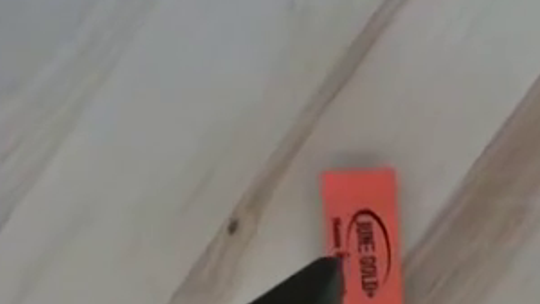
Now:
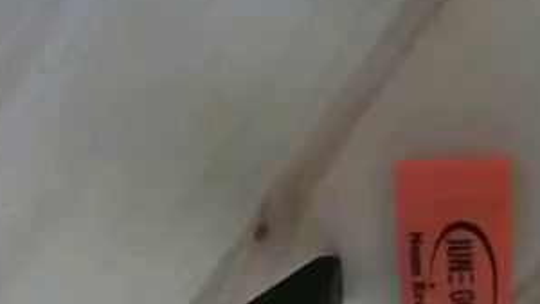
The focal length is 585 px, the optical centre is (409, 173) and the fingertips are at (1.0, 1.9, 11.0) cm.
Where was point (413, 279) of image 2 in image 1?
[335, 250]
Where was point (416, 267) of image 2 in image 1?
[337, 241]
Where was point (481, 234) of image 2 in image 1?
[378, 218]
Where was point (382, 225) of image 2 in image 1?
[314, 215]
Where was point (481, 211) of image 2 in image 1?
[377, 202]
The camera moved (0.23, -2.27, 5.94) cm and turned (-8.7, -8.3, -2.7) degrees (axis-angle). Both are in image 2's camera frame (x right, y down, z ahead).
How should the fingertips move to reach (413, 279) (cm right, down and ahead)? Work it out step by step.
In image 1: (335, 250)
Lens distortion: small
Without the rotation = (335, 250) rotated by (8.7, 8.3, 2.7) degrees = (419, 159)
Parallax in y = 159 − 279 = -120 px
Pixels from centre = 159 − 173 = -14 px
Depth = (focal length × move down − pixels from centre × move ahead) / parallax = (585 × (-2.27) − (-14) × 5.94) / (-120) = (-1327.95 − (-83.16)) / (-120) = -1244.79 / (-120) = 10.4 cm
Right of the camera = (x − centre x) × depth / focal length = (413 − 409) × 10.4 / 585 = 0.1 cm
Down from the camera = (y − centre y) × depth / focal length = (279 − 173) × 10.4 / 585 = 1.9 cm
Offset = (right, down, depth) − fingertips = (0.1, 1.9, 10.4) − (1.0, 1.9, 11.0) = (-0.9, 0.0, -0.6) cm
Between the fingers? yes
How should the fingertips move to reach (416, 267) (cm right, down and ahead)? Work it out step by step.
In image 1: (337, 241)
Lens distortion: small
Without the rotation = (337, 241) rotated by (8.7, 8.3, 2.7) degrees = (421, 150)
Parallax in y = 150 − 267 = -117 px
Pixels from centre = 150 − 173 = -23 px
Depth = (focal length × move down − pixels from centre × move ahead) / parallax = (585 × (-2.27) − (-23) × 5.94) / (-117) = (-1327.95 − (-136.62)) / (-117) = -1191.33 / (-117) = 10.2 cm
Right of the camera = (x − centre x) × depth / focal length = (416 − 409) × 10.2 / 585 = 0.1 cm
Down from the camera = (y − centre y) × depth / focal length = (267 − 173) × 10.2 / 585 = 1.6 cm
Offset = (right, down, depth) − fingertips = (0.1, 1.6, 10.2) − (1.0, 1.9, 11.0) = (-0.9, -0.3, -0.8) cm
Between the fingers? yes
